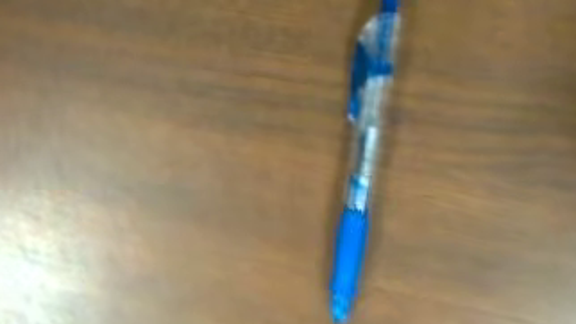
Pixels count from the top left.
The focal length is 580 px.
Q: which is nearer, the blue pen at (358, 190) or pixel (110, 212)
Tell me briefly.
A: Pretty sure it's the blue pen at (358, 190).
Q: At what distance from the camera does pixel (575, 17) appear? Tell me briefly.
A: 20.8 centimetres, roughly.
Q: hey which is further back, pixel (369, 42) or pixel (106, 93)
Tell me briefly.
A: It's pixel (106, 93).
Q: Estimate the real-world distance between the blue pen at (358, 190) and pixel (369, 42). Tell me briefly.
A: Approximately 6.0 centimetres.
Q: Give the depth of pixel (385, 17) relative to the camera. Tell me briefly.
A: Estimated at 21.7 centimetres.
